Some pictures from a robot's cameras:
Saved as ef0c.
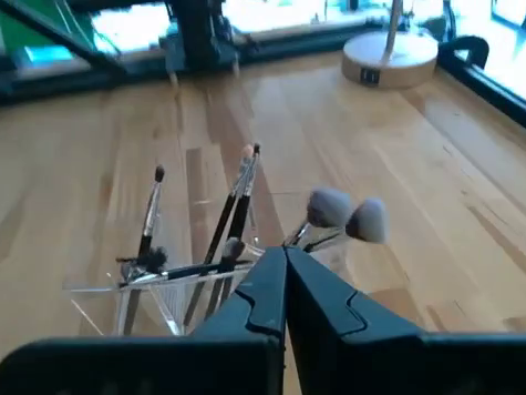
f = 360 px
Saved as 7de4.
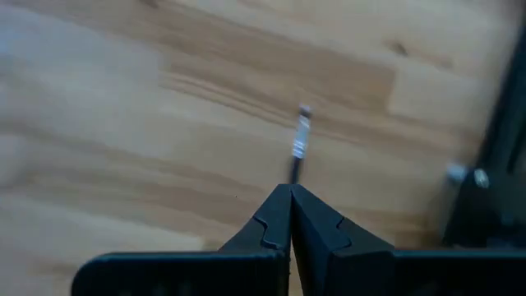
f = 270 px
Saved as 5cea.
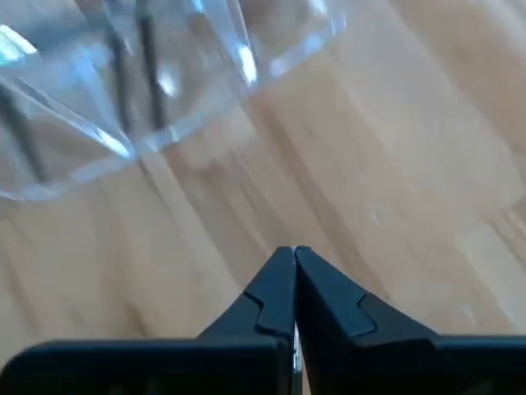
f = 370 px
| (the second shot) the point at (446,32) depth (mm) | 208 |
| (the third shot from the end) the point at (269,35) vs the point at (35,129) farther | point at (269,35) |
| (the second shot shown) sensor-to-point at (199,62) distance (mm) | 194 |
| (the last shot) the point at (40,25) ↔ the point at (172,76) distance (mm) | 84 |
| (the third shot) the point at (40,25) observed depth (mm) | 196 |
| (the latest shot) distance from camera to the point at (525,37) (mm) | 165 |
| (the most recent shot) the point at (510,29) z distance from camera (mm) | 167 |
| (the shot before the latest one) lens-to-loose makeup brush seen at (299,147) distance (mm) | 208 |
